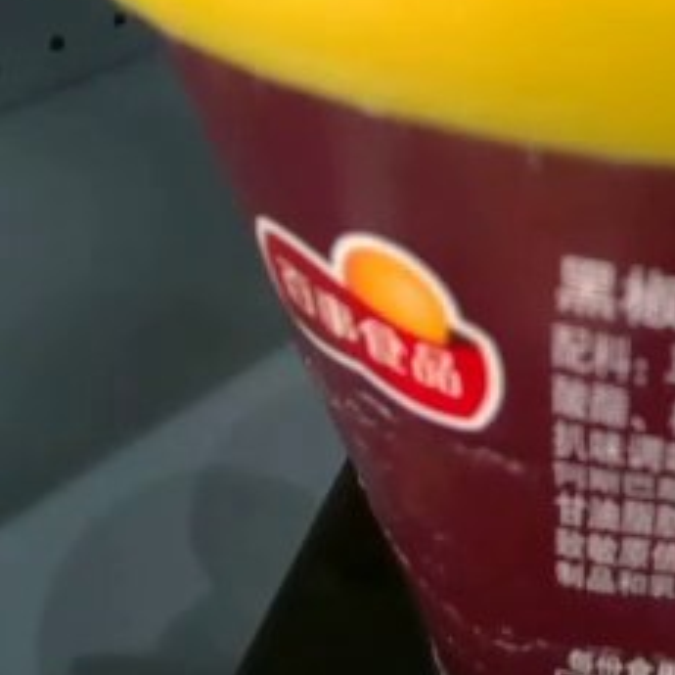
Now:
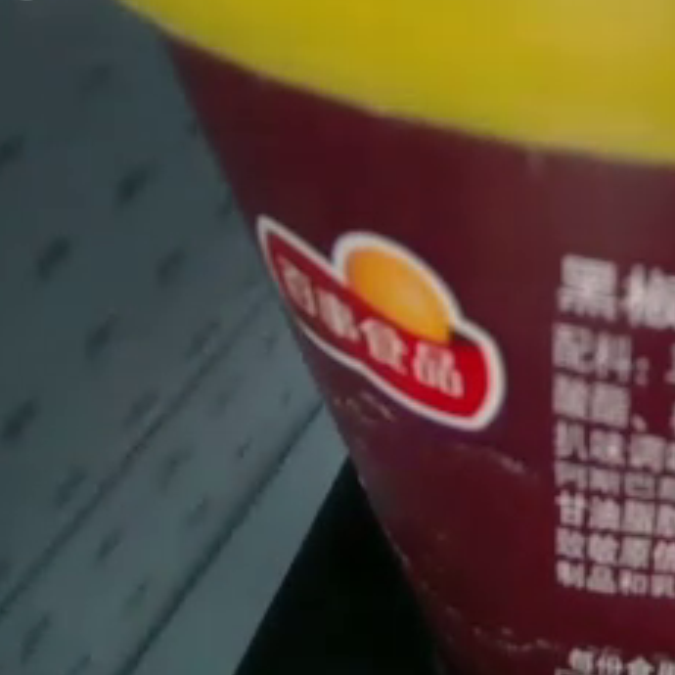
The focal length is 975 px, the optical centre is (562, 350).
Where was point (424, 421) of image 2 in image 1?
on the gripper
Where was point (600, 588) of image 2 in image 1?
on the gripper
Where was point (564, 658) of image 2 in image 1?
on the gripper
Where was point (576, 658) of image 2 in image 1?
on the gripper
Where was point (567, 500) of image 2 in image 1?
on the gripper
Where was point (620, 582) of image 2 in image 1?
on the gripper
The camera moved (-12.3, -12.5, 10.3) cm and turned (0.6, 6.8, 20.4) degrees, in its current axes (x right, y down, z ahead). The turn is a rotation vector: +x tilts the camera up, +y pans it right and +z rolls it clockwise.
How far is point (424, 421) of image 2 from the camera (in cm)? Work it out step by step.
Same point in image 1: it moves with the camera, so can't triangulate
Depth ≈ 5.0 cm
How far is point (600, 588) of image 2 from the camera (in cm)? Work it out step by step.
Same point in image 1: it moves with the camera, so can't triangulate
Depth ≈ 5.5 cm
